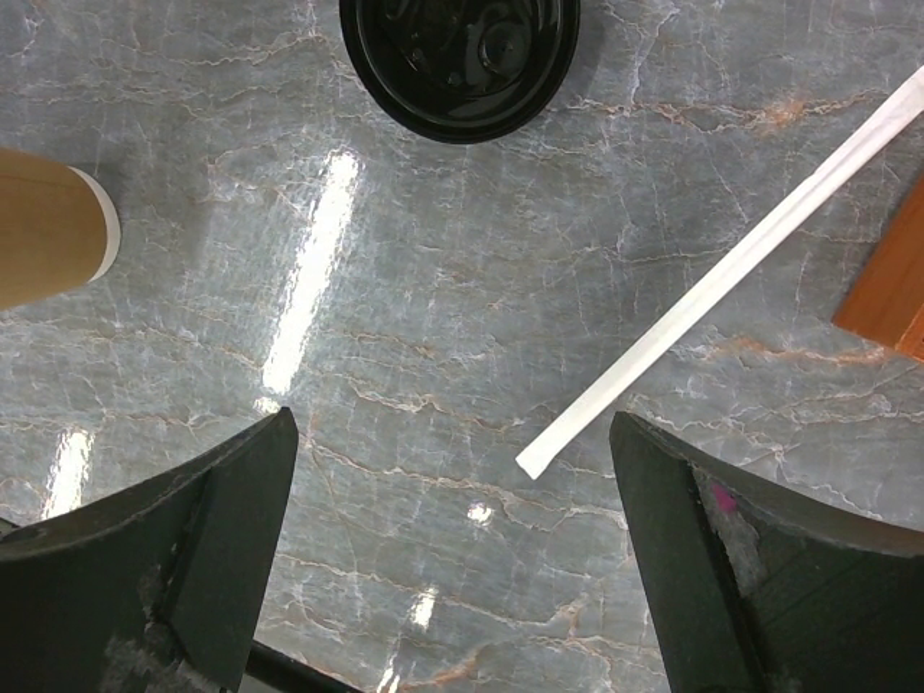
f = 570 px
Query: Could you work out how far sideways the hand needs to shift to line up with the black lid at column 459, row 71? Tell me briefly.
Result: That's 3 millimeters right.
